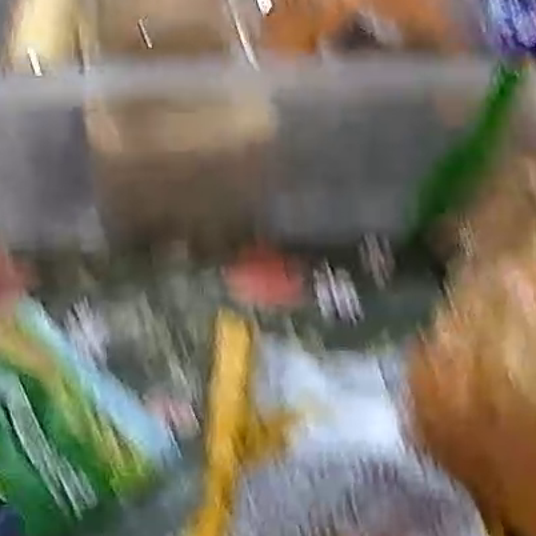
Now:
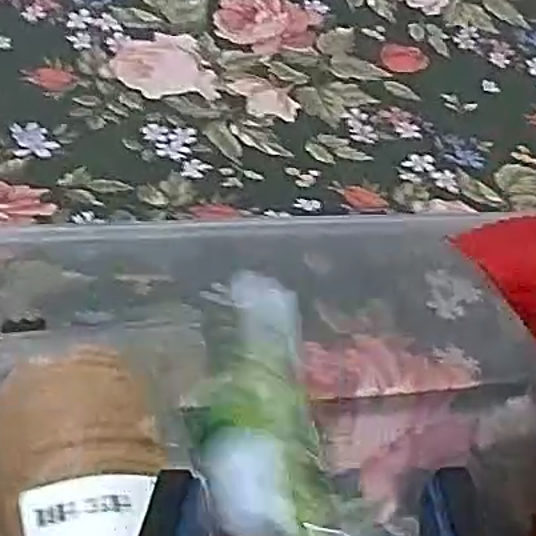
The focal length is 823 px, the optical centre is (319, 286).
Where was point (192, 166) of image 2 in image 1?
out of view
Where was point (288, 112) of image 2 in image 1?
out of view
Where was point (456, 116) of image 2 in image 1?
out of view
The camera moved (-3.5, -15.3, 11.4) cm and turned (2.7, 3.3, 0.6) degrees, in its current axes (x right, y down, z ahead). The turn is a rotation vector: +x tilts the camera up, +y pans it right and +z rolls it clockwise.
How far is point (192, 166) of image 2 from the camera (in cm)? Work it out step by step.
Same point in image 1: out of view, so can't triangulate
Depth by eye ≈ 34.2 cm
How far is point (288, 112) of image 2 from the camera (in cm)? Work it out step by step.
Same point in image 1: out of view, so can't triangulate
Depth by eye ≈ 39.0 cm
